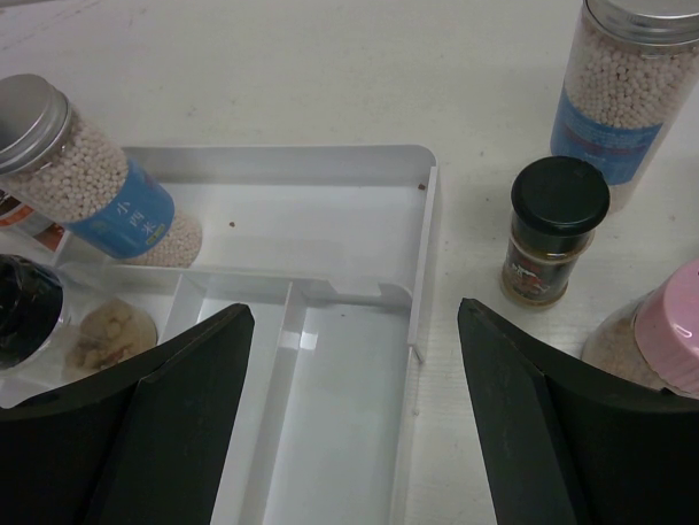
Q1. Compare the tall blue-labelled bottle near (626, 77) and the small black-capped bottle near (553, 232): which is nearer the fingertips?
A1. the small black-capped bottle

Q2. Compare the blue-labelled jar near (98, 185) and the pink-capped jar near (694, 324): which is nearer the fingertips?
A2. the pink-capped jar

